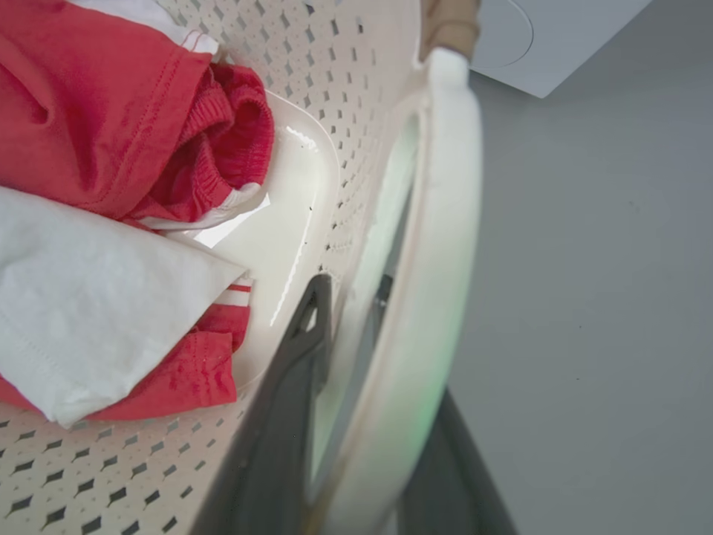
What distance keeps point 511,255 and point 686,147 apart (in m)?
0.288

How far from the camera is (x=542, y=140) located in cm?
47.1

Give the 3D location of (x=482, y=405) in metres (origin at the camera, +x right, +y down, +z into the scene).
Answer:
(0.146, 0.160, 0.431)

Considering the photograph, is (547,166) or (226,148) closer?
(226,148)

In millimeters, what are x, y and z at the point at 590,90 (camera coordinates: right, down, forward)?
(306, -233, 480)

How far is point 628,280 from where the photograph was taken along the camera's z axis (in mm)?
459

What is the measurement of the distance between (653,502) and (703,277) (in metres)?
0.282

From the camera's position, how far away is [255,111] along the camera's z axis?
0.243m

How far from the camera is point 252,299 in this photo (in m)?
0.250

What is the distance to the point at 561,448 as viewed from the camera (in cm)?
43.0

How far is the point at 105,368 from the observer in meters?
0.181

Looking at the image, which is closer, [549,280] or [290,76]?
[290,76]

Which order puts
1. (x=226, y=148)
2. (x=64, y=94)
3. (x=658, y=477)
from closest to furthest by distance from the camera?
(x=64, y=94)
(x=226, y=148)
(x=658, y=477)

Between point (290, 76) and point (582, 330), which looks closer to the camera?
point (290, 76)

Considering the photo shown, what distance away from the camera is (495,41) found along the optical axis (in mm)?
384

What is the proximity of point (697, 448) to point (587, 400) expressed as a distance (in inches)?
5.90

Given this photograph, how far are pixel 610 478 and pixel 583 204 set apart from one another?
1.076ft

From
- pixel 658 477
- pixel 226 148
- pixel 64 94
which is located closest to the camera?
pixel 64 94

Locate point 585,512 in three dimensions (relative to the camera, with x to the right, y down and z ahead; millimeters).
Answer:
(262, 281, 418)

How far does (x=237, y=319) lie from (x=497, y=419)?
13.32 inches

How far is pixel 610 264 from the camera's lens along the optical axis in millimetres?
460

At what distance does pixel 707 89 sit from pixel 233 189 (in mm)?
645

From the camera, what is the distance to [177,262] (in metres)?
0.212
